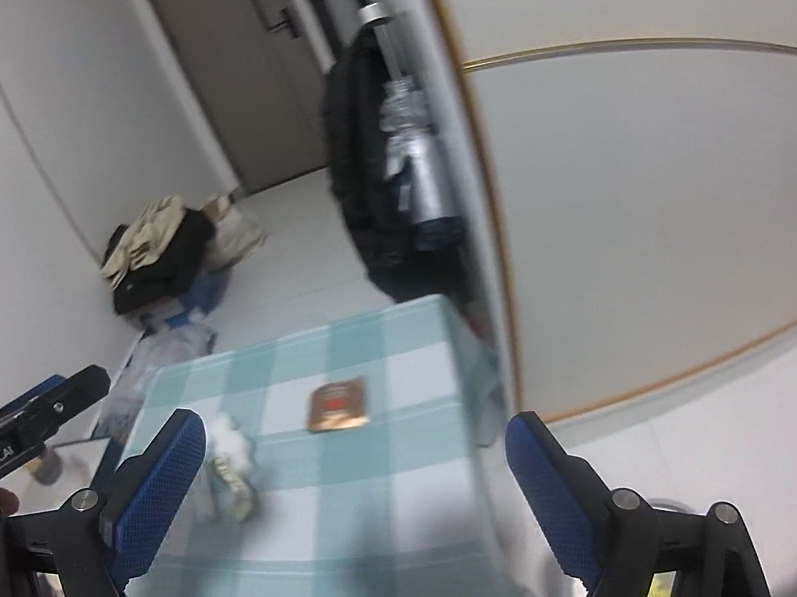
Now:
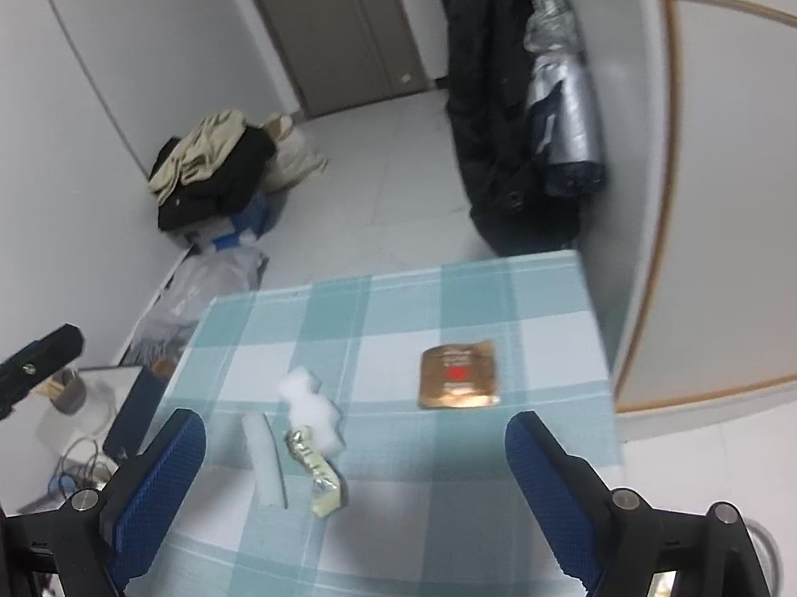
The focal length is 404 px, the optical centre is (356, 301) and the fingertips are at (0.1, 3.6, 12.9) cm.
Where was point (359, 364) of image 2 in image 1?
[267, 406]
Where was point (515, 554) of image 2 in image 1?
[383, 533]
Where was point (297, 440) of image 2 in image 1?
[218, 464]
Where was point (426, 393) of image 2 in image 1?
[314, 421]
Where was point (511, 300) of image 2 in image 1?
[381, 342]
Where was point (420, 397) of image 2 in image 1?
[310, 425]
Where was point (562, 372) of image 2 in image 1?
[418, 392]
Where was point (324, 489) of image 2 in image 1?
[241, 500]
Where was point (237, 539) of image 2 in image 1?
[184, 546]
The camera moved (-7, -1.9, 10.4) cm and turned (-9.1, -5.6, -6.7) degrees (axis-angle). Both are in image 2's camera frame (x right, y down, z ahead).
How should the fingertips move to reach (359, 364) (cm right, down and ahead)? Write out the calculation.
Match in image 1: (267, 406)
Lens distortion: too large to triangulate
Estimated depth ≈ 36.2 cm
Right of the camera = (x − centre x) × depth / focal length = (359 − 356) × 36.2 / 404 = 0.3 cm
Down from the camera = (y − centre y) × depth / focal length = (364 − 301) × 36.2 / 404 = 5.6 cm
Offset = (right, down, depth) − fingertips = (0.3, 5.6, 36.2) − (0.1, 3.6, 12.9) = (0.2, 2.0, 23.3) cm
If I closed now, would that point be between the fingertips? no
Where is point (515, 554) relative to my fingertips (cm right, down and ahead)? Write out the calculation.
Match in image 1: (383, 533)
Lens distortion: too large to triangulate
Estimated depth ≈ 20.5 cm
Right of the camera ≈ 10.1 cm
Down from the camera ≈ 16.1 cm
Offset = (right, down, depth) − fingertips = (10.1, 16.1, 20.5) − (0.1, 3.6, 12.9) = (10.0, 12.5, 7.6) cm
If I closed now, would that point be between the fingertips? no
